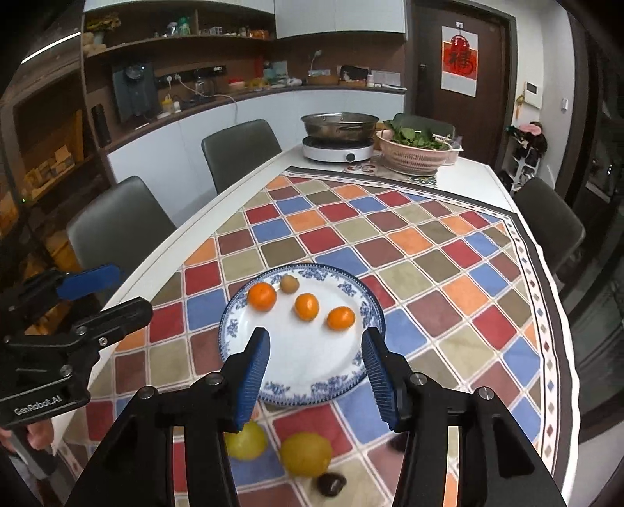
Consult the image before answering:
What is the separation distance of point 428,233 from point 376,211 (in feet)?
0.406

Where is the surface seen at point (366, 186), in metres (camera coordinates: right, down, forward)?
(0.135, -0.217, 0.600)

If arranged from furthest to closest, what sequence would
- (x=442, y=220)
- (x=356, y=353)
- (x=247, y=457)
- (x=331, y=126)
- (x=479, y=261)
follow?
(x=331, y=126)
(x=442, y=220)
(x=479, y=261)
(x=356, y=353)
(x=247, y=457)

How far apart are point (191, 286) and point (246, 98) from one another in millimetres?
1342

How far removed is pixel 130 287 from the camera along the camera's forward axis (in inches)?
14.95

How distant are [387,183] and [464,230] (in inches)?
10.03

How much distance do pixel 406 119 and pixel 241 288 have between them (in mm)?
1218

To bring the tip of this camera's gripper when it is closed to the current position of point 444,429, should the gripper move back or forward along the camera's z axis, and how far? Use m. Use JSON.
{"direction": "back", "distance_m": 0.076}

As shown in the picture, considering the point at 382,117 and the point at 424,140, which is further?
the point at 382,117

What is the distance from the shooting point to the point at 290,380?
0.255 meters

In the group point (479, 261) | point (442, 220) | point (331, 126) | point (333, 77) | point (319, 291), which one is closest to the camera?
point (319, 291)

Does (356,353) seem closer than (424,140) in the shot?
Yes

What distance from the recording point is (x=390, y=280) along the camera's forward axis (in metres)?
0.363

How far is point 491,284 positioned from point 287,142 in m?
1.769

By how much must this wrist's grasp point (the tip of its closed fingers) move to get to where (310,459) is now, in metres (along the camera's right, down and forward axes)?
(-0.006, 0.130, 0.033)

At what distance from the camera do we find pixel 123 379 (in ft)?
0.799

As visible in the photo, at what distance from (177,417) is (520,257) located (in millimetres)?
600

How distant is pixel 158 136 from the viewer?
755 millimetres

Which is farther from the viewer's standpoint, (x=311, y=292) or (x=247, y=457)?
(x=311, y=292)

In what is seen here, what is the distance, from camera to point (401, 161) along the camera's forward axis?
0.618 metres

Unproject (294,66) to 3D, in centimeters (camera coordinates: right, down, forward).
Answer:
(-19.3, -182.1, 159.7)

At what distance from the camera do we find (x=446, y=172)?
0.699 meters

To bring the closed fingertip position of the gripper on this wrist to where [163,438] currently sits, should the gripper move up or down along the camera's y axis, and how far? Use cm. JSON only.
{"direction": "down", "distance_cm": 1.9}

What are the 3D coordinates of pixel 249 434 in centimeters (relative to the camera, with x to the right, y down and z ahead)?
(-6.2, 15.4, 17.9)

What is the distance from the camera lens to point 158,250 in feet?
1.492

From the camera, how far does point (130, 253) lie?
2.149 feet

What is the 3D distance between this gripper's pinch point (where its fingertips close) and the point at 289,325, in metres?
0.191
